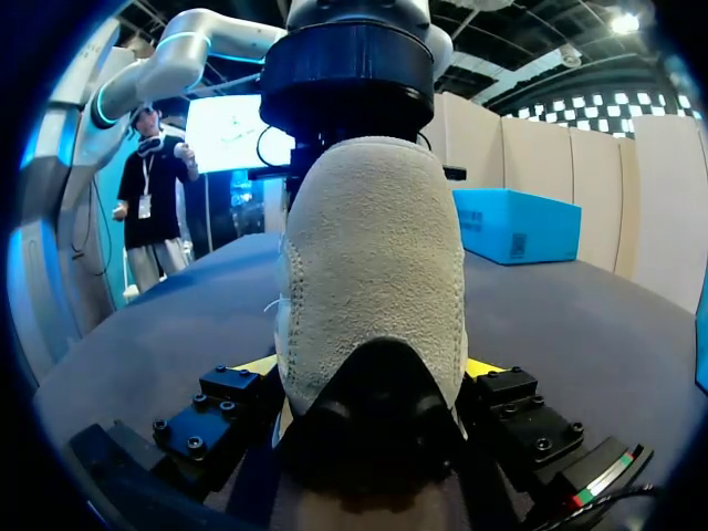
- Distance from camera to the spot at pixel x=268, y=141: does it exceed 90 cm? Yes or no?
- Yes
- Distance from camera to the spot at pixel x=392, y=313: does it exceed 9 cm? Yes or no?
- No
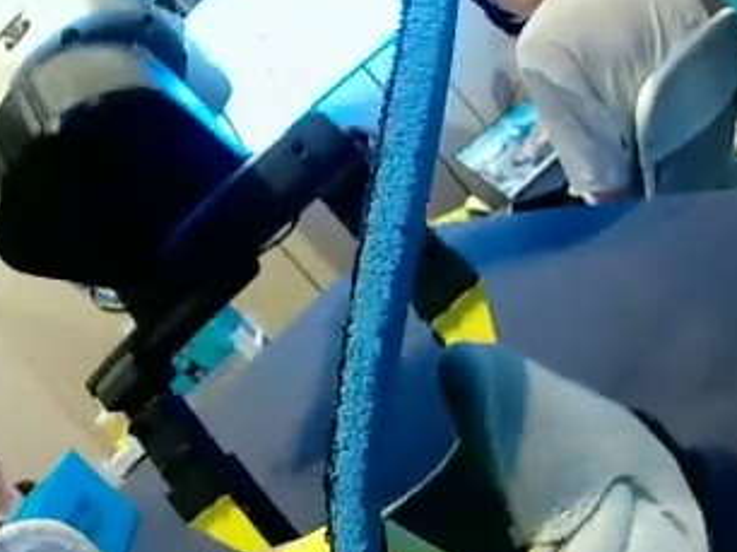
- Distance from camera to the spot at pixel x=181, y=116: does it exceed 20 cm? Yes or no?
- No
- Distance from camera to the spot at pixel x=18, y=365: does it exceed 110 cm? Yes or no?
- Yes
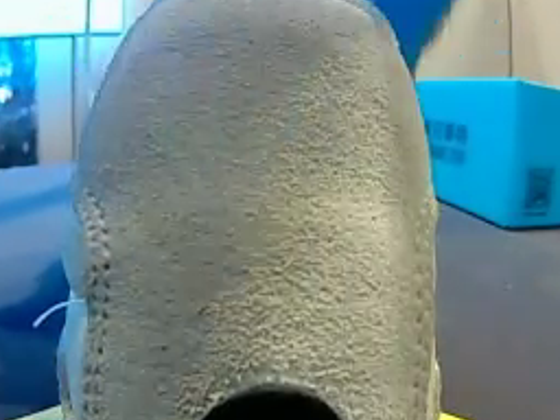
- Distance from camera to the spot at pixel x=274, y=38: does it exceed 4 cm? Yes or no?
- Yes
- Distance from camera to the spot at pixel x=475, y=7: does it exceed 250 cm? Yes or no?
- No
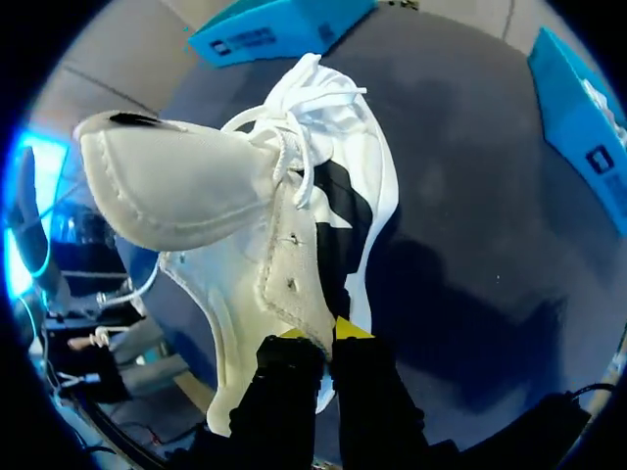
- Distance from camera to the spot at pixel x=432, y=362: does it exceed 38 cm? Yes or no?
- No
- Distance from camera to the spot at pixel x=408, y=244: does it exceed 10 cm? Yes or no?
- Yes
